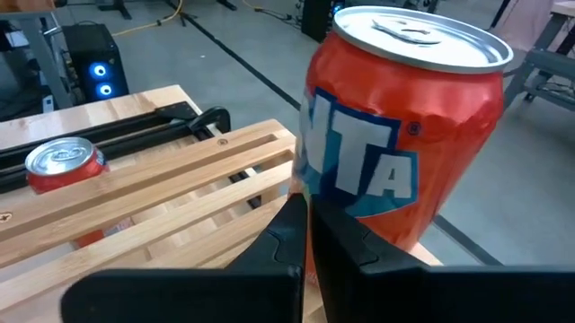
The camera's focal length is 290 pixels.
side offset the red can located at <63, 161> (m; use signs: + is right): -0.221
tool tip to the red can located at <63, 161> along axis (m): 0.158
